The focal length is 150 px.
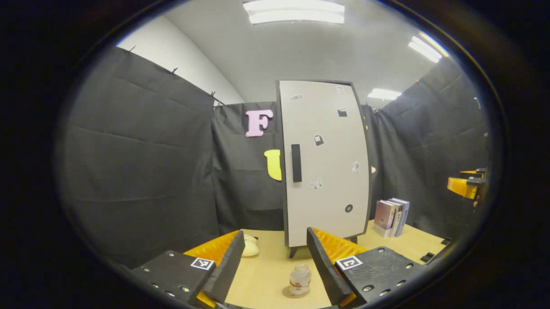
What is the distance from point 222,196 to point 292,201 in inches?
31.08

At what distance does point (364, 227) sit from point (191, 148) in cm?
125.3

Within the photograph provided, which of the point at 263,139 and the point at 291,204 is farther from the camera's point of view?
the point at 263,139

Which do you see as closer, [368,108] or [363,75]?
[368,108]

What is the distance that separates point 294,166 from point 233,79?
2.880 metres

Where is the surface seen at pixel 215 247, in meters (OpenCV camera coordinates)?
(-0.054, 0.095, 0.094)

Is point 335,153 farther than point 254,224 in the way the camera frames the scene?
No

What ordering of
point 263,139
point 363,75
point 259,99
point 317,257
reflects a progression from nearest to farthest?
point 317,257
point 263,139
point 363,75
point 259,99

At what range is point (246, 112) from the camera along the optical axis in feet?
4.563

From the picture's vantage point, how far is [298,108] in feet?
1.830

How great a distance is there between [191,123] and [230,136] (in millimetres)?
393

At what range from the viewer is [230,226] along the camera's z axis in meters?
1.045

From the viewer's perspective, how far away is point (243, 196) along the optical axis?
1.068 m

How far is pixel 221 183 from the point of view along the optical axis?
1.108 metres

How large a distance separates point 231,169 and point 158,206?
0.675 m

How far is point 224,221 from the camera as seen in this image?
1049mm

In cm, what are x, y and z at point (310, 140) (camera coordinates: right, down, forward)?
(13.8, -6.3, 53.4)

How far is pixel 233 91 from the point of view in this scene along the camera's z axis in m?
2.771

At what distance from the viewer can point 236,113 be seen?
4.554 ft

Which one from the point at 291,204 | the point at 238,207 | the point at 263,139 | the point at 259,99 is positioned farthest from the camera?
the point at 259,99

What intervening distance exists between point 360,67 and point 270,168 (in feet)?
8.776

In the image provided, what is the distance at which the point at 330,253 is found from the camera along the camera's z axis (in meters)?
0.086

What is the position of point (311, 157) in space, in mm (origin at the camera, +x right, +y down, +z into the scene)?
(138, 13, 525)
